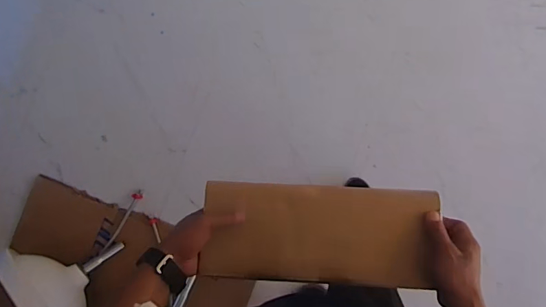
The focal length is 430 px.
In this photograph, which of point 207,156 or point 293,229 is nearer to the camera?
point 293,229

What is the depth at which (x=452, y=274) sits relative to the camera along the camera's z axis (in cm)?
56.7

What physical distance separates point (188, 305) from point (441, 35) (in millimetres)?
1338

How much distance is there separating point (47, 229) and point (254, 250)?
1.334 metres

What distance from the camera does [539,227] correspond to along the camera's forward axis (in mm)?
1525

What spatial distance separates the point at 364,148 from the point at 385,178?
0.436 feet

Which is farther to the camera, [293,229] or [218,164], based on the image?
[218,164]

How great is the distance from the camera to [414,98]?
1543 mm

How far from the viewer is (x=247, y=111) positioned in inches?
63.84

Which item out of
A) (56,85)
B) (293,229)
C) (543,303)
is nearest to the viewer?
(293,229)

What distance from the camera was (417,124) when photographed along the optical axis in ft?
5.082

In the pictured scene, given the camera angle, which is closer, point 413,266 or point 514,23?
point 413,266

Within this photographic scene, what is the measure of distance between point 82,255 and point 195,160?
1.818 ft

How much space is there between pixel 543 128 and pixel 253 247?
54.55 inches

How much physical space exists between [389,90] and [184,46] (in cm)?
77.5

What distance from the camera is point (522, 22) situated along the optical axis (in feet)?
5.052

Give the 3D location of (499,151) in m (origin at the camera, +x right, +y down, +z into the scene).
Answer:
(0.823, -0.006, 1.545)

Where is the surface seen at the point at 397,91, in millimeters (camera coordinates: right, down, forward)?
(451, -222, 1534)

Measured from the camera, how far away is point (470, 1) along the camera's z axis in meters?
1.535

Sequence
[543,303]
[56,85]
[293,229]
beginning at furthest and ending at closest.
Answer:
[56,85]
[543,303]
[293,229]

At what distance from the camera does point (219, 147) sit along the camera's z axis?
1625 millimetres

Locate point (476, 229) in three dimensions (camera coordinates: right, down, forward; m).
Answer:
(0.737, 0.276, 1.542)

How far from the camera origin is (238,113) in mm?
1621
